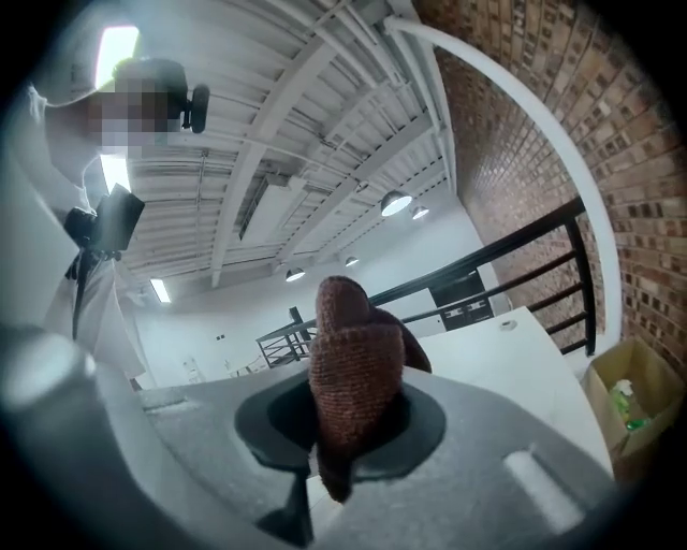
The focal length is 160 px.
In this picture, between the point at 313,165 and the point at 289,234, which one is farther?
the point at 289,234

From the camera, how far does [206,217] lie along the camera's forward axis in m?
2.001

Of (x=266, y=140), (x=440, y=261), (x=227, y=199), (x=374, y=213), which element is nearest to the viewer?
(x=266, y=140)

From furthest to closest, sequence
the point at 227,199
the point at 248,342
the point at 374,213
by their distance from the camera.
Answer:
1. the point at 374,213
2. the point at 248,342
3. the point at 227,199

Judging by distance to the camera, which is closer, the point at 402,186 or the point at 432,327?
the point at 402,186

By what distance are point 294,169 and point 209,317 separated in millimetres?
4072

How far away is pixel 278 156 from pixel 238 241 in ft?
7.020

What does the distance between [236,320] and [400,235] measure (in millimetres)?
6208

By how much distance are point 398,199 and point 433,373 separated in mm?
2180

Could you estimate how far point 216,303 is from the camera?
367.5cm

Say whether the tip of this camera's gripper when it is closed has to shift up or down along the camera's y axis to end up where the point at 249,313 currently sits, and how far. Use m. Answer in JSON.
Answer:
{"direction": "down", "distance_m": 0.988}

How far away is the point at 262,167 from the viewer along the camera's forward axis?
5.788 feet

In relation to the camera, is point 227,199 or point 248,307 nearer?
point 227,199

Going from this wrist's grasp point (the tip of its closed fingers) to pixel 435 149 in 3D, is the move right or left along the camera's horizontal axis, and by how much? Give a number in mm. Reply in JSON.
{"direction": "right", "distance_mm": 1998}

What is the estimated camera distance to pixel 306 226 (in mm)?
3689

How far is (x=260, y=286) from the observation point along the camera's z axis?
15.597ft

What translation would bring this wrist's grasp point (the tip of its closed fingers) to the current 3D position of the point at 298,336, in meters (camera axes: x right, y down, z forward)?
(-1.217, 1.523, 3.956)

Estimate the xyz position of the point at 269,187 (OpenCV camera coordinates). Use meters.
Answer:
(-0.964, -1.148, 1.815)

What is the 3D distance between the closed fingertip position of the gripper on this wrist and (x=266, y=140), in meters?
1.903

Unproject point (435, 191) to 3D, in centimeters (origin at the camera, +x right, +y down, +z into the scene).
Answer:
(315.2, -299.6, 488.6)

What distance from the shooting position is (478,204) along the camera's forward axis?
2705 millimetres

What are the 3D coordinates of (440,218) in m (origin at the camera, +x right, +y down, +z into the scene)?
(3.333, -2.049, 5.028)

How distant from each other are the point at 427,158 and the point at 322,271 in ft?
17.698

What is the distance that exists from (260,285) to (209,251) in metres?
2.118

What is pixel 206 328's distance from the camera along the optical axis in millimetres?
3301

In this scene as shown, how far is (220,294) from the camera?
382.6 cm

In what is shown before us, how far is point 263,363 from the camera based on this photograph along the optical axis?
3832mm
